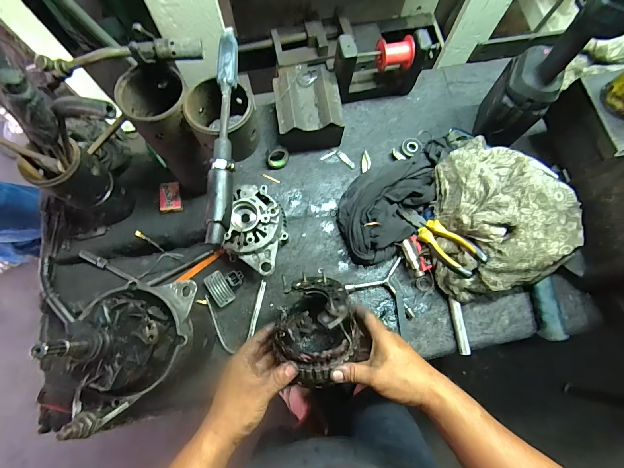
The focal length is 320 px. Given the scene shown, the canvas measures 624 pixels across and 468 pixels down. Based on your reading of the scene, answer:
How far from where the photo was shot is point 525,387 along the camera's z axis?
1320 mm

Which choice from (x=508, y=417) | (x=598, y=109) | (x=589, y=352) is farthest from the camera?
(x=508, y=417)

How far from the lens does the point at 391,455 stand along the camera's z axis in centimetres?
54.3

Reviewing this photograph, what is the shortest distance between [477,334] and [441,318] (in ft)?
0.207

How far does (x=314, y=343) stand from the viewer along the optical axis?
55.7 cm

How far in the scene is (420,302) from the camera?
57.9 cm

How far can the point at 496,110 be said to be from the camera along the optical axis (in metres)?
0.569

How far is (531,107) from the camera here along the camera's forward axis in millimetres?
528

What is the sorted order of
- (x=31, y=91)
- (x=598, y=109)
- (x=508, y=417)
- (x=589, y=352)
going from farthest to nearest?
(x=508, y=417), (x=589, y=352), (x=598, y=109), (x=31, y=91)

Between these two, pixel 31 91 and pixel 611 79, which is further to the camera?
pixel 611 79

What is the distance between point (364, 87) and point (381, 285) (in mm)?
398

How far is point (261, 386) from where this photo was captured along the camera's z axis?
41.5 centimetres

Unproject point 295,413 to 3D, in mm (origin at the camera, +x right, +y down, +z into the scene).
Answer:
(-66, 700, 1240)

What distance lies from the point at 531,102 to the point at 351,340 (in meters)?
0.478

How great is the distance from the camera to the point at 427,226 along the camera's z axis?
54.8 cm

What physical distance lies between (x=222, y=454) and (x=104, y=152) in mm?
524

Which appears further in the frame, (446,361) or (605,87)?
(446,361)

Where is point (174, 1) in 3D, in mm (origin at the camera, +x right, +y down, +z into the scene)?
(-254, -428, 587)

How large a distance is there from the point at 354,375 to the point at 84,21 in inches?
23.98

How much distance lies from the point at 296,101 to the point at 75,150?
0.354m

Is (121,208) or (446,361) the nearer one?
(121,208)

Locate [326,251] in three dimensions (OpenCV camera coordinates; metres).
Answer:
(0.027, 0.033, 0.599)

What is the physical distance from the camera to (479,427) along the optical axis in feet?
1.136
